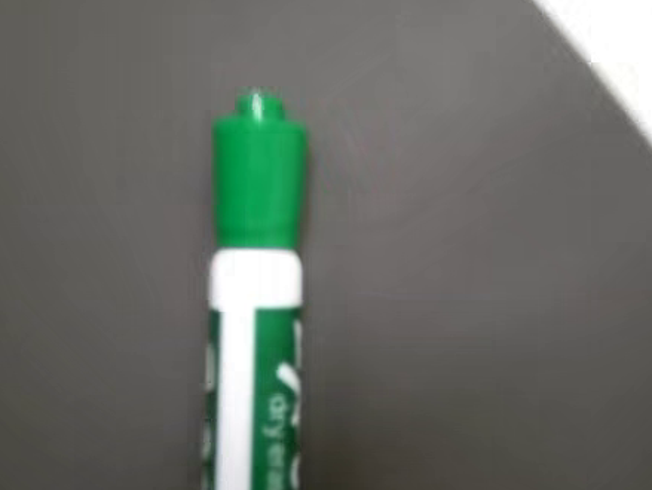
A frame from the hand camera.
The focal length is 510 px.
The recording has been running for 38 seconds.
> What's the range from the camera to pixel <651, 377>?
115 millimetres
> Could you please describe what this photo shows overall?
A green and white dry erase marker points upward against a plain dark grey surface, with its lower end out of view. A bright white area fills the top right corner. The picture is a little blurry.
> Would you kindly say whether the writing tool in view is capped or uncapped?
It is capped.
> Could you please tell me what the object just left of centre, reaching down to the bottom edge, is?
It is a dry erase marker.
> How far does the camera sit from pixel <233, 309>?
103 millimetres
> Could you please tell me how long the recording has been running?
38 seconds.
> Report the depth value at the green marker at <257, 367>.
101 millimetres
